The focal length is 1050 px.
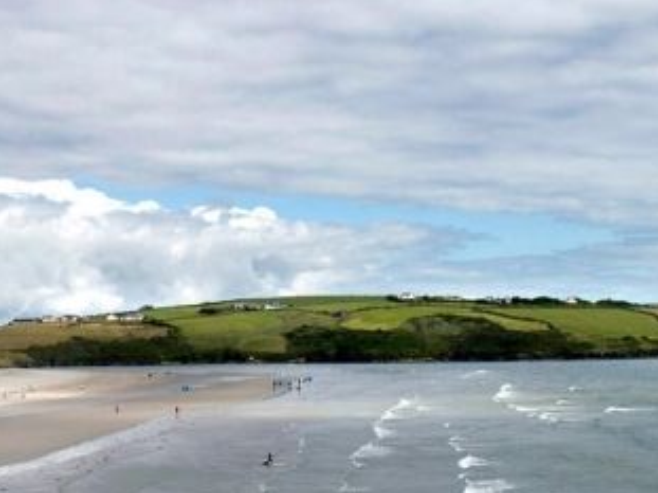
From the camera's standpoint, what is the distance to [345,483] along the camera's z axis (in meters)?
59.8

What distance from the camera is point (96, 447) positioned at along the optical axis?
7806cm

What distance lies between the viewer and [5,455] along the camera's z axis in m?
73.2

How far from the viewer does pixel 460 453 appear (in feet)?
238

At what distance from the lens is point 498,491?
183 feet
